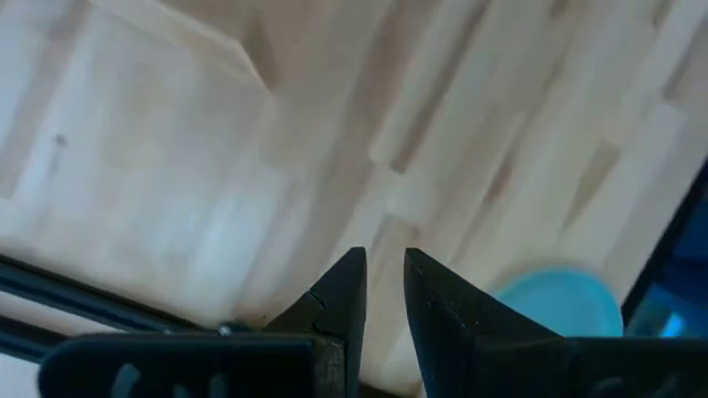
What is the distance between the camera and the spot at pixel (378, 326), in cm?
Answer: 38.6
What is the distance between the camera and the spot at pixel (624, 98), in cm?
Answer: 38.8
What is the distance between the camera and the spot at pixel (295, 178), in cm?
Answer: 34.7
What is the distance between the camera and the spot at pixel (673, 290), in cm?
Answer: 43.9
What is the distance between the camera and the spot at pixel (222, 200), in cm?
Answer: 34.0
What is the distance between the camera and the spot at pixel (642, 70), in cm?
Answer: 38.6
